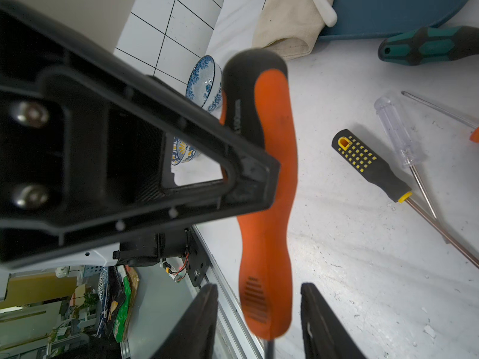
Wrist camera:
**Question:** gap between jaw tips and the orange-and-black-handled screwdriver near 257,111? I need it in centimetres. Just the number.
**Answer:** 7.7

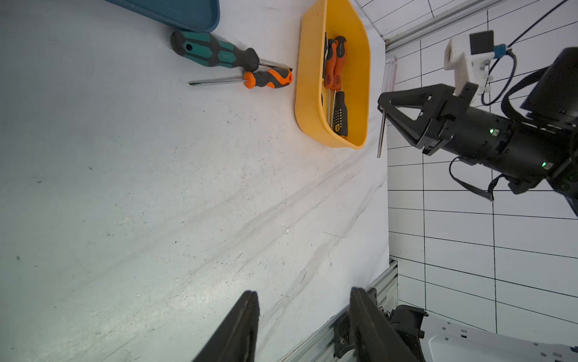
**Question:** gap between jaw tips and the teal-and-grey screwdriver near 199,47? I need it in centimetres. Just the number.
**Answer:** 23.3

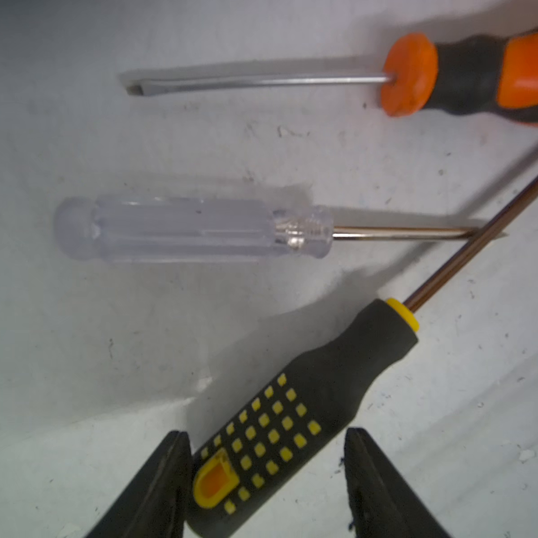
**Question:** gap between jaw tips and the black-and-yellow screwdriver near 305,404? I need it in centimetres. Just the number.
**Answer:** 2.0

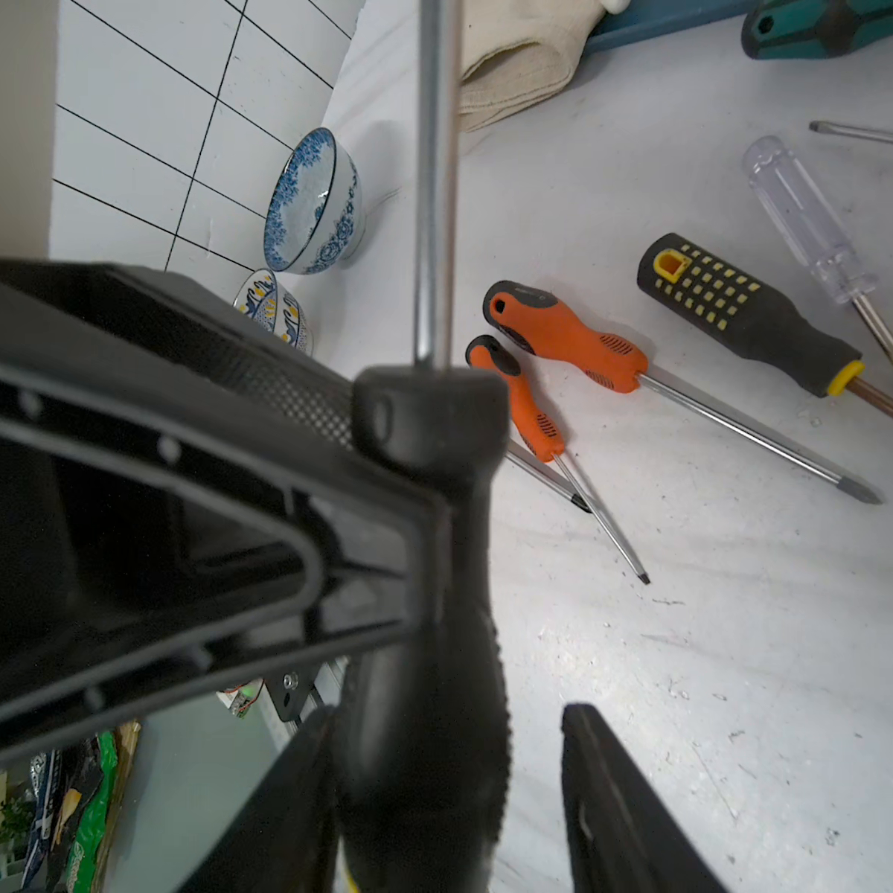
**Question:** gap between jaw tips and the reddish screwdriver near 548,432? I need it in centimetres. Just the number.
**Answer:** 18.6

